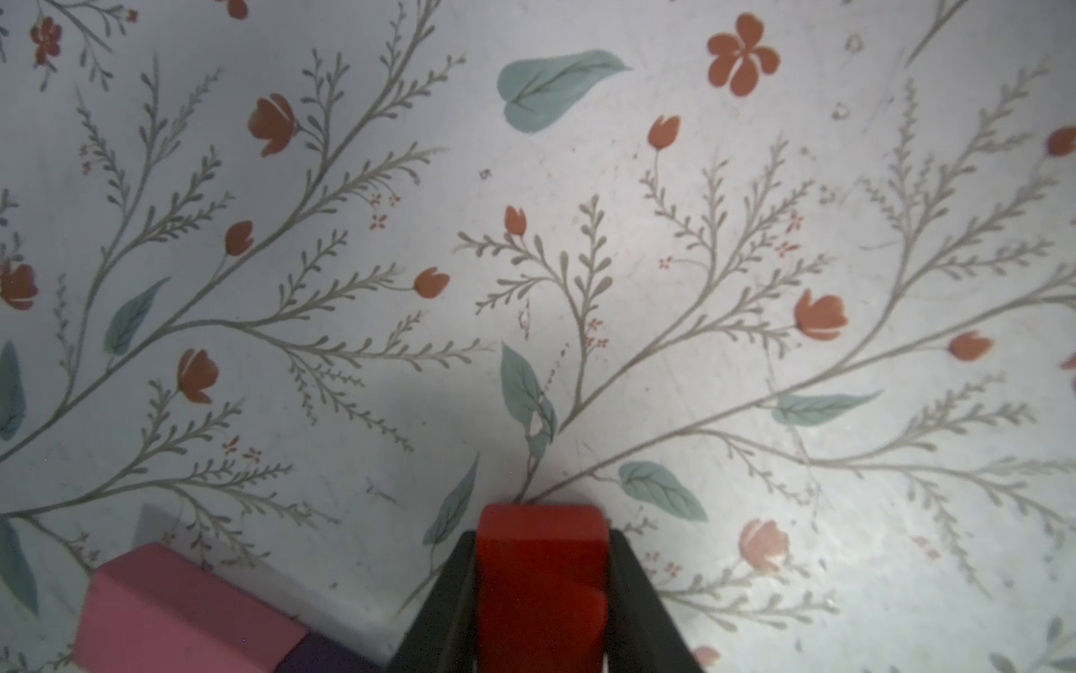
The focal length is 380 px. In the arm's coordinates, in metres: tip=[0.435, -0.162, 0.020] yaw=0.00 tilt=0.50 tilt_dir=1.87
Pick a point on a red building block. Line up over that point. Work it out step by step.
Red building block: at (541, 582)
Where the gripper would land: (537, 549)
Error right in the image ≈ 0.002 m
Error up in the image ≈ 0.000 m
Image right, in the arm's axes = (cos(yaw), sin(yaw)) = (cos(0.00), sin(0.00)) = (1.000, 0.000)
Image up, in the arm's axes = (-sin(yaw), cos(yaw)) = (0.000, 1.000)
Move = error right × image right + error up × image up = 0.002 × (1.000, 0.000) + 0.000 × (0.000, 1.000) = (0.002, 0.000) m
New position = tip + move = (0.435, -0.162) + (0.002, 0.000) = (0.437, -0.162) m
Length of the move = √(0.002² + 0.000²) = 0.002 m
Already lined up (within 0.02 m)? 0.002 < 0.02, so yes
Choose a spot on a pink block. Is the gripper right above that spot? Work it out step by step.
Pink block: at (174, 606)
Where the gripper would land: (537, 549)
Error right in the image ≈ -0.101 m
Error up in the image ≈ -0.018 m
Image right, in the arm's axes = (cos(yaw), sin(yaw)) = (cos(0.00), sin(0.00)) = (1.000, 0.000)
Image up, in the arm's axes = (-sin(yaw), cos(yaw)) = (0.000, 1.000)
Move = error right × image right + error up × image up = -0.101 × (1.000, 0.000) + (-0.018) × (0.000, 1.000) = (-0.101, -0.018) m
New position = tip + move = (0.435, -0.162) + (-0.101, -0.018) = (0.334, -0.180) m
Length of the move = √((-0.101)² + (-0.018)²) = 0.103 m
Lined up (within 0.02 m)? 0.103 ≥ 0.02, so no
